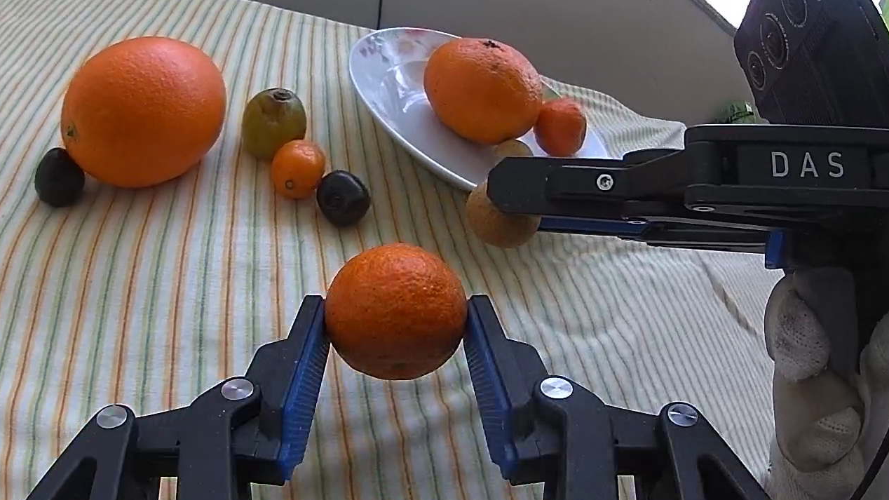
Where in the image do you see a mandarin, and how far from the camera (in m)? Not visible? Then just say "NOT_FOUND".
(395, 311), 0.10 m
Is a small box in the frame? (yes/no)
no
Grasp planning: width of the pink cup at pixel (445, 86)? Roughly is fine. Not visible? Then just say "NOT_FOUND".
NOT_FOUND
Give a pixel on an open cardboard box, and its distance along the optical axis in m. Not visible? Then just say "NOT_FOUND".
NOT_FOUND
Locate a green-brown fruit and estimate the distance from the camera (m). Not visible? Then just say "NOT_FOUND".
(274, 123), 0.19 m
